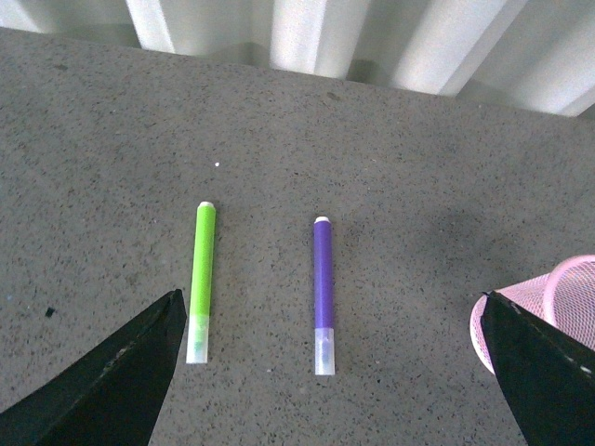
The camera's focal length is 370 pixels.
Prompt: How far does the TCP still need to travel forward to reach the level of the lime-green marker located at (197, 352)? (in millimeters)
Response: 116 millimeters

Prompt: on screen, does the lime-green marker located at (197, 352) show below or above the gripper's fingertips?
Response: below

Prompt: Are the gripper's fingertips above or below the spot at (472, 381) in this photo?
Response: above

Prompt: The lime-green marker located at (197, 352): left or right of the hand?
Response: left

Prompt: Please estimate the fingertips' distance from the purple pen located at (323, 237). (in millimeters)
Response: 225 millimeters

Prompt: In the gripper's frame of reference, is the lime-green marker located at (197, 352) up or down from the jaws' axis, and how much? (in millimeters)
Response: down by 150 millimeters

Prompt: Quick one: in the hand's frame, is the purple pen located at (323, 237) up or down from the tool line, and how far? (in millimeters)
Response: down by 100 millimeters

